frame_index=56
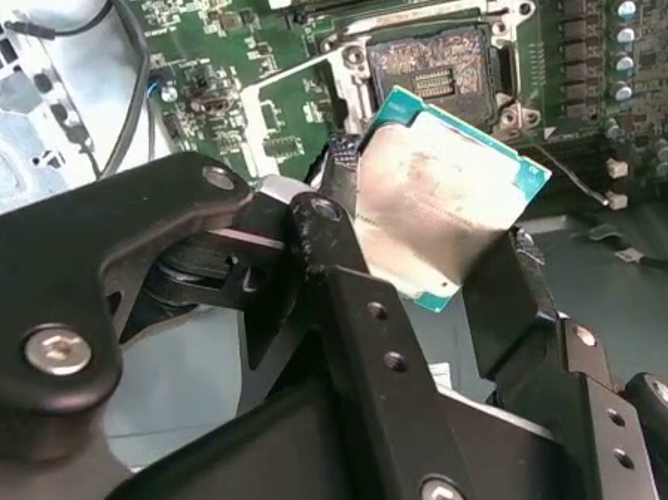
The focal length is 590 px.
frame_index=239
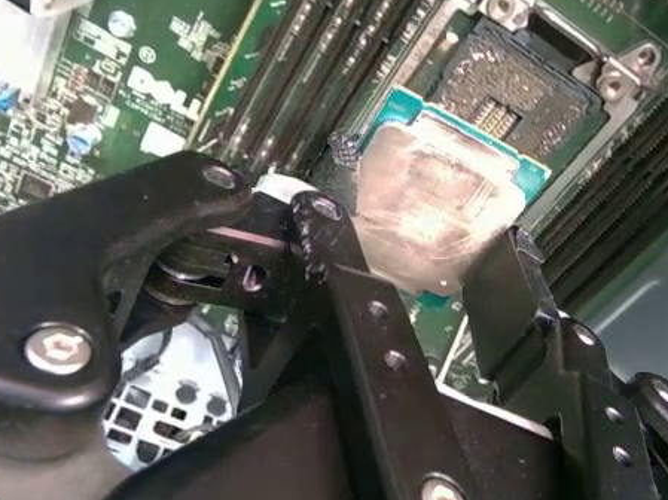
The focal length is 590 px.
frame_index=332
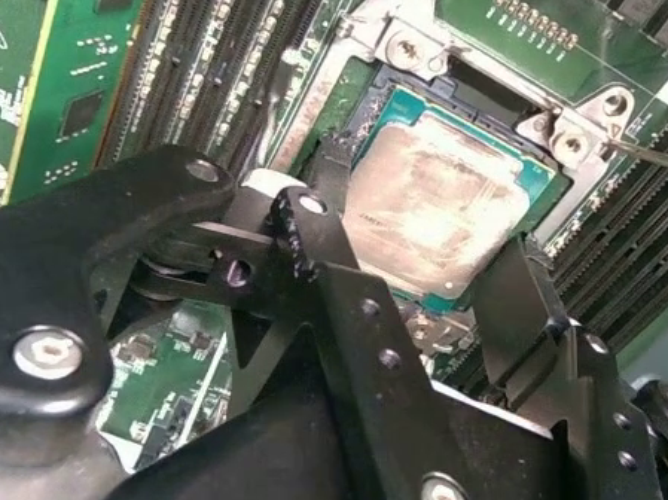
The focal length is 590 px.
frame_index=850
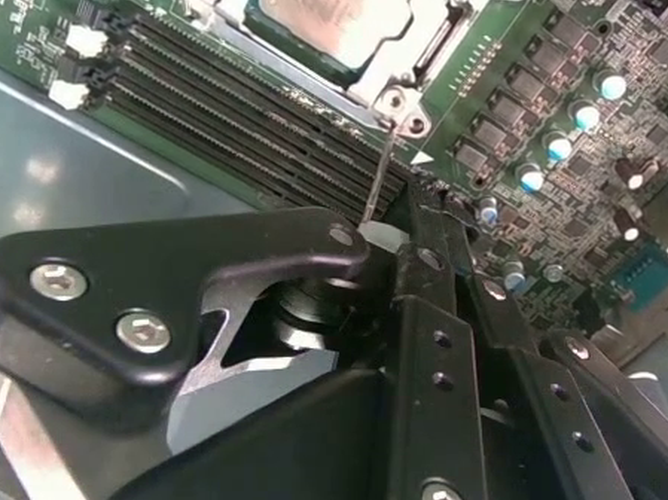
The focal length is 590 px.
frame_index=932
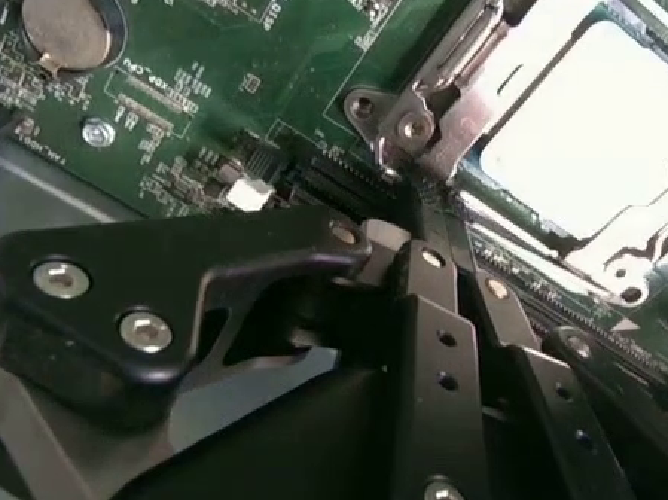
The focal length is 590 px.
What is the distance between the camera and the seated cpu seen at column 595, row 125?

About 13.2 centimetres.

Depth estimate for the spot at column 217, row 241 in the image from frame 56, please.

About 10.3 centimetres.

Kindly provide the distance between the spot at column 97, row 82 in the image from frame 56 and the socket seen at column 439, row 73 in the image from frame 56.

About 18.3 centimetres.

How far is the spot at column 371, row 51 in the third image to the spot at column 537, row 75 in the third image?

About 3.9 centimetres.

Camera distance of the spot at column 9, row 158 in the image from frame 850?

About 22.8 centimetres.

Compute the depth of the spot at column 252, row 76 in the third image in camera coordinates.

About 14.2 centimetres.

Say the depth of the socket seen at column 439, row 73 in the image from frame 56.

About 28.8 centimetres.

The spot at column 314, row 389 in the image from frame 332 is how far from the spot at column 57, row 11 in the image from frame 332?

About 8.0 centimetres.

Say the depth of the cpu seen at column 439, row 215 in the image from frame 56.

About 13.8 centimetres.

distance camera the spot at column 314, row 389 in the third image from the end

About 7.7 centimetres.

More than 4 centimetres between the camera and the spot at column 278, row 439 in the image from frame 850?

Yes.

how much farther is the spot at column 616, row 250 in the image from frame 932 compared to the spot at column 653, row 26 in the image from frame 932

About 2.8 centimetres.

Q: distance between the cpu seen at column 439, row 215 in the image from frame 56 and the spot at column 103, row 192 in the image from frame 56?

About 7.6 centimetres.

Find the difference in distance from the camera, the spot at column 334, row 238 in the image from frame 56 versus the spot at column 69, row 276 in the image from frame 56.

About 3.3 centimetres.

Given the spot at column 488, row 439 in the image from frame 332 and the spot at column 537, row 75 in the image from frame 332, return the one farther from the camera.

The spot at column 537, row 75 in the image from frame 332.

